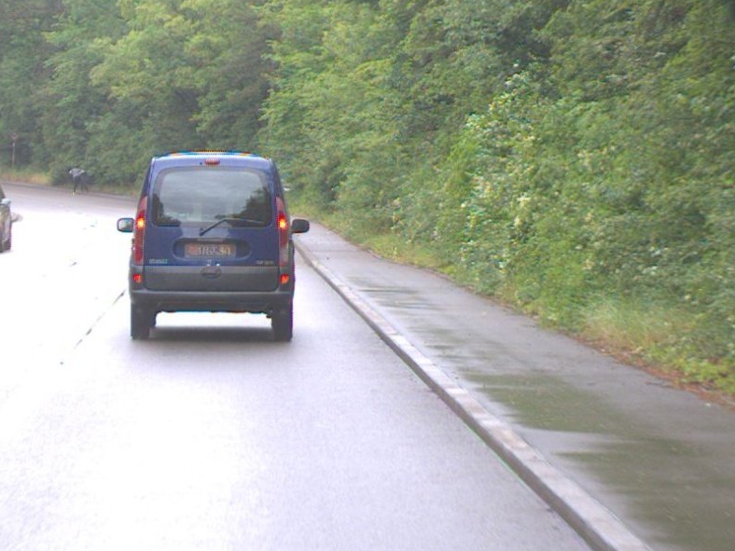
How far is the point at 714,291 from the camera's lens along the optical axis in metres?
29.8

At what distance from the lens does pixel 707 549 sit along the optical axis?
1294 centimetres

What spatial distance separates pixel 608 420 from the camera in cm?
1974

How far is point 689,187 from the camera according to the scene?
31605 millimetres

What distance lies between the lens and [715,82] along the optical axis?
3079 centimetres

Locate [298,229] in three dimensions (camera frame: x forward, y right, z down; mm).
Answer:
(30416, -655, -432)

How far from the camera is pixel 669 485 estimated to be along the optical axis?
619 inches

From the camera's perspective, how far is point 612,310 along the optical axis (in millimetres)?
31236

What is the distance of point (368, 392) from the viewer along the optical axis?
23.7 metres

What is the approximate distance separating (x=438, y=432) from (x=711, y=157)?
1284cm

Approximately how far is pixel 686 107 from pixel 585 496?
18.9 metres

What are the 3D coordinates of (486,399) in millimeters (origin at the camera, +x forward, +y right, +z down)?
(21897, 812, 842)

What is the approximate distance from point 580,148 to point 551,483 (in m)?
23.0

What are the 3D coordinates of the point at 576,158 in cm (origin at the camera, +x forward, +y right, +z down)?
(3948, 258, -143)

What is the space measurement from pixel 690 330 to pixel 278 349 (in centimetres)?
393

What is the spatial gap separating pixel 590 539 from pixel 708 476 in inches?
95.5

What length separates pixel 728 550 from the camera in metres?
13.0
